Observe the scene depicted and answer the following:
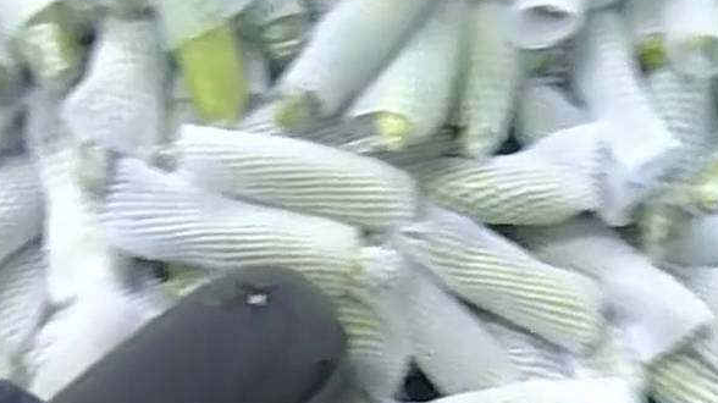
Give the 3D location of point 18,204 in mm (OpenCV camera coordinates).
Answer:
(-301, 3, 768)

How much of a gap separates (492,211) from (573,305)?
4.67 inches

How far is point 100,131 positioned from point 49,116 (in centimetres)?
8.1

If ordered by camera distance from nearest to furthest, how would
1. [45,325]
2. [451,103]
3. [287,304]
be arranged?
[287,304] < [45,325] < [451,103]

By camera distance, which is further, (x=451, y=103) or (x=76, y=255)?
(x=451, y=103)

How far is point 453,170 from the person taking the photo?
843 mm

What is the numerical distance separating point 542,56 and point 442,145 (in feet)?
0.450

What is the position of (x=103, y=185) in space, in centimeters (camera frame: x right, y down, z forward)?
(-22.2, -1.4, 74.8)

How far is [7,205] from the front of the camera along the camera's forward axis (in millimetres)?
765

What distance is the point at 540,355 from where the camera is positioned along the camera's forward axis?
2.649 ft

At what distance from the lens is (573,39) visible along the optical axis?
0.884 meters

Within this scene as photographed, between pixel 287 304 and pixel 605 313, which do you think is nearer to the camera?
pixel 287 304

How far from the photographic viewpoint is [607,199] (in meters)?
0.806

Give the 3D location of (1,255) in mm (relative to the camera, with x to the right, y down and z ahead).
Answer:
(-312, 47, 760)

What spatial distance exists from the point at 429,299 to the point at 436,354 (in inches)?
2.05

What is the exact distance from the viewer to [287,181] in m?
0.777

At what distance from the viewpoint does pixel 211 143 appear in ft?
2.482

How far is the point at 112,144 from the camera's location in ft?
2.461

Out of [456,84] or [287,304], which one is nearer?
[287,304]

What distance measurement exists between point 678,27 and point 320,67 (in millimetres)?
388

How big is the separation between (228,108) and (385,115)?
16.8 centimetres

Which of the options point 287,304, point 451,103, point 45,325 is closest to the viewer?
point 287,304

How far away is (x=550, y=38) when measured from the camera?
84.2cm
